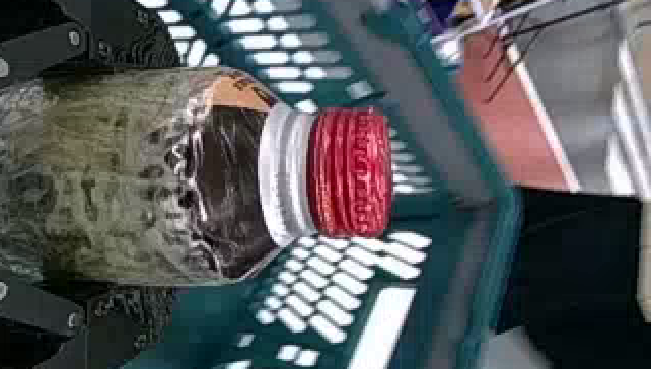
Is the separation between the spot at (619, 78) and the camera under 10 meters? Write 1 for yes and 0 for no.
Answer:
1
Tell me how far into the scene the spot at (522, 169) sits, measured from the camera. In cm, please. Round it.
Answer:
306 centimeters
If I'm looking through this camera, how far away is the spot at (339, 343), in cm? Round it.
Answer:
32 centimeters
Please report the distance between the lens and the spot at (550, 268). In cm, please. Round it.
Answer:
217 centimeters
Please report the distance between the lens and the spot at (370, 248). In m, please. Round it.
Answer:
0.38 meters
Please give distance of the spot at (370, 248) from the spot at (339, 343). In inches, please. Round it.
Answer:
3 inches
